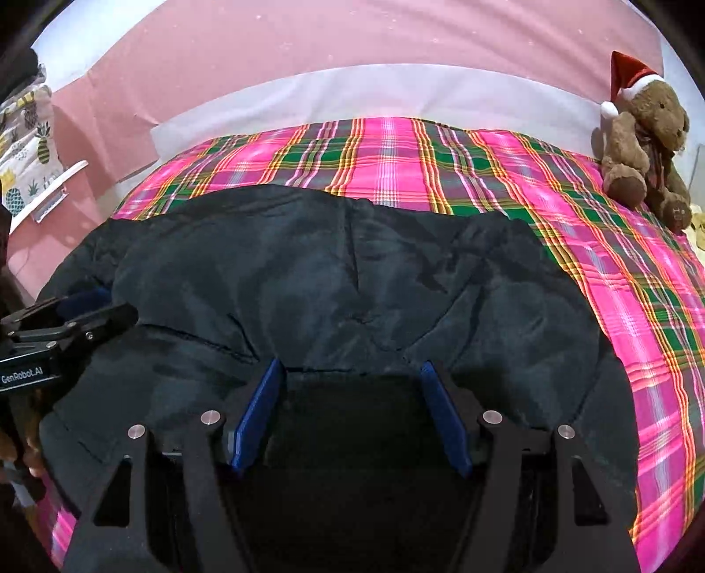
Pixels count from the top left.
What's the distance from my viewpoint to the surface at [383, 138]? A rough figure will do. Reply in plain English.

The camera is 482 mm from the surface at [383, 138].

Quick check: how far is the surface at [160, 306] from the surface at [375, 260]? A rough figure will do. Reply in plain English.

Just about 126 mm.

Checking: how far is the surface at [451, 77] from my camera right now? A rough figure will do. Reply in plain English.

Roughly 457 mm.

